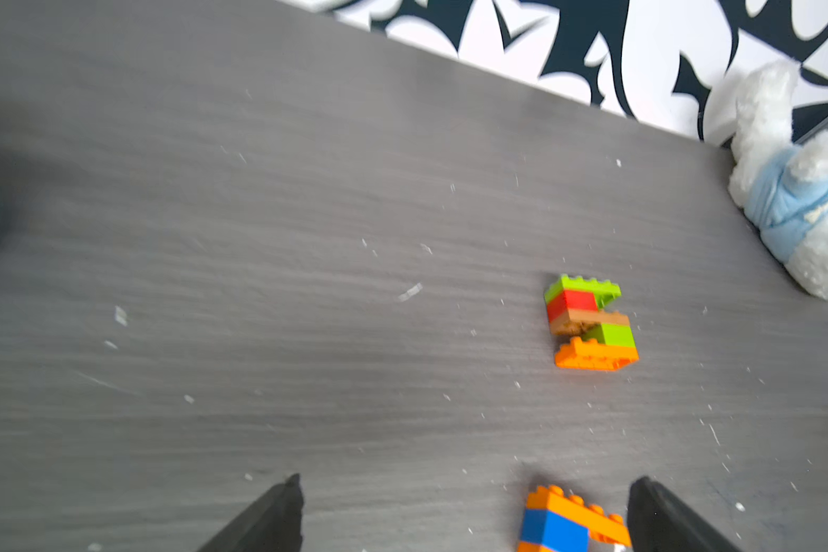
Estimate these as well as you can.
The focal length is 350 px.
Question: State whether the lego at 550,530 appears left or right of the gripper.
Answer: Right.

Question: State whether the orange oblong brick at 582,354 appears left or right of the gripper.
Answer: Right.

Question: What is the remaining forward travel for the fingers to reach the orange oblong brick at 582,354?
Answer: 18.1 centimetres.

Question: Would a 3 centimetres advance of the TCP along its approach vector fall short of the lego at 550,530?
Answer: Yes.

Question: In the gripper's camera frame: up or down to point at the lego at 550,530?
Answer: Down.

